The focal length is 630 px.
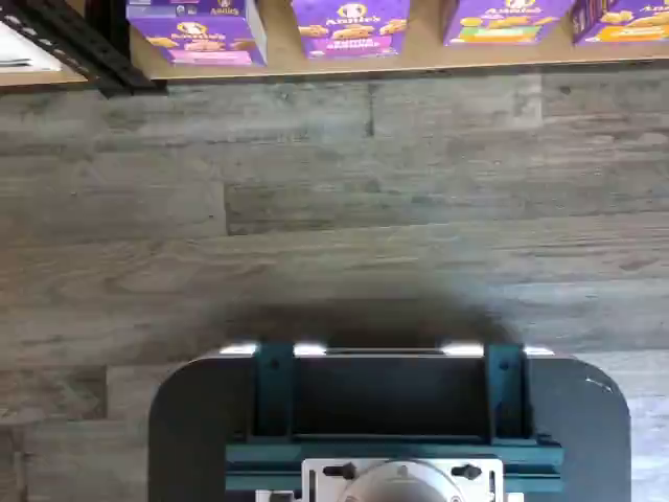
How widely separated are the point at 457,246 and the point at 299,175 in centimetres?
27.2

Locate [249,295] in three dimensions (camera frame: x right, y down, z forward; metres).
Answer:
(-0.150, 0.052, 1.001)

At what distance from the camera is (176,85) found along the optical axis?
100.5cm

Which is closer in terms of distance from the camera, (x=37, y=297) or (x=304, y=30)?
(x=304, y=30)

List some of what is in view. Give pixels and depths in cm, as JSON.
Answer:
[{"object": "purple box", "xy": [195, 31], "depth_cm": 84.1}, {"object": "tan board", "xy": [418, 63], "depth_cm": 96.3}]

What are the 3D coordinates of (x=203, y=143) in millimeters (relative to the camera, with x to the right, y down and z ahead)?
(-223, -188, 1002)

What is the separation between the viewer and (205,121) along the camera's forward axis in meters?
1.002

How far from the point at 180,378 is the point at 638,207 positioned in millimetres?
721

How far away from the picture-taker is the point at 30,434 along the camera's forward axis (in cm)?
101.6

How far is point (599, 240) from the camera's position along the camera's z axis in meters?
0.972

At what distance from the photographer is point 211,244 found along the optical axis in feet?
3.294

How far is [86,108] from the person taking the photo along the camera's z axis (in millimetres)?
1013

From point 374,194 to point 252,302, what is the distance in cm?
25.9

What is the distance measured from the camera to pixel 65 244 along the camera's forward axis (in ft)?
3.334

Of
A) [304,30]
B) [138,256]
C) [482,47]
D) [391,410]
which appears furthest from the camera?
[138,256]

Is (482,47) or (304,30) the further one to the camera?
(482,47)

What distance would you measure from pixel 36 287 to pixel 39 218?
0.111 m

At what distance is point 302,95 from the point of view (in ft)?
3.256
